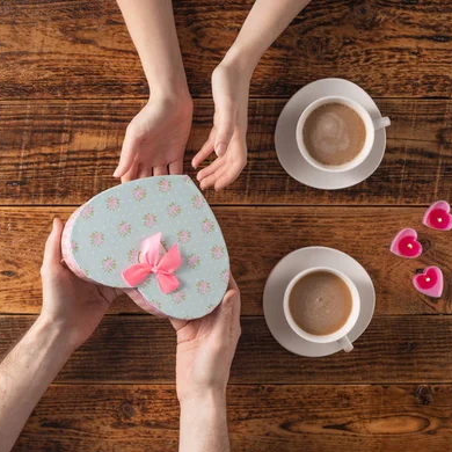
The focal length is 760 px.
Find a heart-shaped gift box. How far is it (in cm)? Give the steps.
Position in the image: (152, 246)
Edges: (73, 213), (228, 277)
Apparent span = sqrt((228 - 73)**2 + (277 - 213)**2) = 168 px
True span ~ 20.1 cm
Distance from the camera = focal length * true span / apparent span = 760 * 20.1 / 168 = 90.9 cm
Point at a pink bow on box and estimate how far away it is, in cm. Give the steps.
Position in the image: (155, 265)
Edges: (123, 274), (181, 259)
Apparent span = sqrt((181 - 123)**2 + (274 - 259)**2) = 60 px
True span ~ 7.1 cm
Distance from the camera = focal length * true span / apparent span = 760 * 7.1 / 60 = 89.9 cm
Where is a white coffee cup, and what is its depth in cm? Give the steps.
Position in the image: (367, 125)
Edges: (297, 141), (389, 123)
Apparent span = sqrt((389 - 297)**2 + (141 - 123)**2) = 94 px
True span ~ 12.4 cm
Distance from the camera = focal length * true span / apparent span = 760 * 12.4 / 94 = 100.3 cm
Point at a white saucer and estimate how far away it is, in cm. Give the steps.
Position in the image: (290, 272)
Edges: (269, 327), (361, 264)
Apparent span = sqrt((361 - 269)**2 + (327 - 264)**2) = 112 px
True span ~ 15.1 cm
Distance from the camera = focal length * true span / apparent span = 760 * 15.1 / 112 = 102.5 cm
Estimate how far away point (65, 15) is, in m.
1.04
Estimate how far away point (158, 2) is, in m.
0.99
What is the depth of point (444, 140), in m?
1.05
